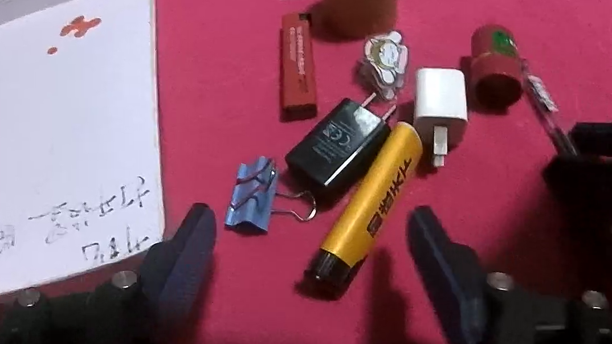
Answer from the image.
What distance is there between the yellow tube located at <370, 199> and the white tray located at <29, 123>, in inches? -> 8.9 inches
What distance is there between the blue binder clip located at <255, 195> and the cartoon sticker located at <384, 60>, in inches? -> 3.9 inches
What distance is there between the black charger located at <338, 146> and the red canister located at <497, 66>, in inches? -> 3.6 inches
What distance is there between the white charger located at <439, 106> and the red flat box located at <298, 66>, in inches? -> 3.2 inches
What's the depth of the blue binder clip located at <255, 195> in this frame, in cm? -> 15.1 centimetres
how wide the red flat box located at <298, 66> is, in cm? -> 1.9 centimetres
